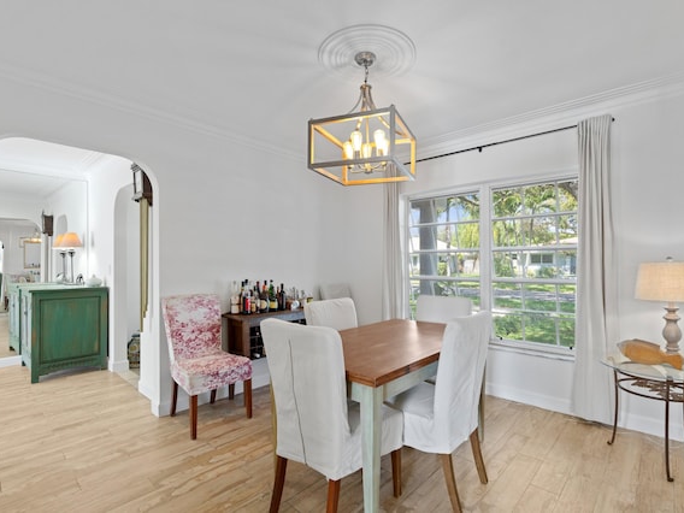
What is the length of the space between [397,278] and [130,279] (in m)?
3.74

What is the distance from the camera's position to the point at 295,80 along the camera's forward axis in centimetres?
264

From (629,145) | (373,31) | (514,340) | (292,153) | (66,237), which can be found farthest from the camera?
(66,237)

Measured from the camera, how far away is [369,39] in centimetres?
213

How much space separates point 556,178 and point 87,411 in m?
4.70

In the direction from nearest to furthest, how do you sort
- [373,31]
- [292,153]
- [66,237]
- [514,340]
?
[373,31]
[514,340]
[292,153]
[66,237]

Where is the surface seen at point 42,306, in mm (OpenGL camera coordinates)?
(-3287, -549, -4025)

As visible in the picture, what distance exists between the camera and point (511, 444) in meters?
2.55

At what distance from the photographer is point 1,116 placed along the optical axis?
2.44m

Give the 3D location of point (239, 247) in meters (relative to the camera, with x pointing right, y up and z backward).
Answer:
(-1.06, 0.09, -3.73)

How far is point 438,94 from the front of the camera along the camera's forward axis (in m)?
2.85

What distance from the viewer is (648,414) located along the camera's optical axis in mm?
2682

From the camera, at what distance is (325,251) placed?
463 cm

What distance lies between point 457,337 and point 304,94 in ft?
7.26

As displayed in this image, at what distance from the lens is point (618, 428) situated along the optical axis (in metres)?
2.77

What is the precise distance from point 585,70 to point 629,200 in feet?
3.53

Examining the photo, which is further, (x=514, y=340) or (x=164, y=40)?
(x=514, y=340)

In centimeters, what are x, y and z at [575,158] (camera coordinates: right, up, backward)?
(203, 85, -304)

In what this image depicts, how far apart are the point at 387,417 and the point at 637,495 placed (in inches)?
60.4

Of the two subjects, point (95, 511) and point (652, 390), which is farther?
point (652, 390)

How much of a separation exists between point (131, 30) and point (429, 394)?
2.77m

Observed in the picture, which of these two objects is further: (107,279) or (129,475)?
(107,279)

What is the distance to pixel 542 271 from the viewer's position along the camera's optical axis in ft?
10.8
